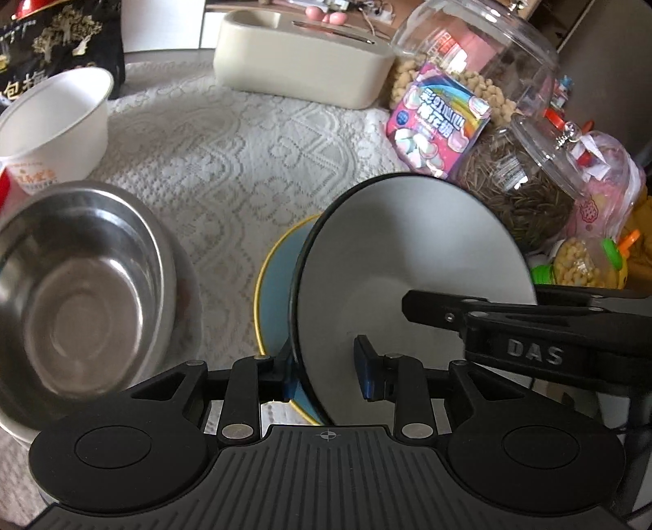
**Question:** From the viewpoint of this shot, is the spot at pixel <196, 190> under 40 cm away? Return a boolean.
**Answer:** True

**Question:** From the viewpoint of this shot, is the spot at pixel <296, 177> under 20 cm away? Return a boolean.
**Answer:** False

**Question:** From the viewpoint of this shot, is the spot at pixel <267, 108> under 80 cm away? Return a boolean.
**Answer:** True

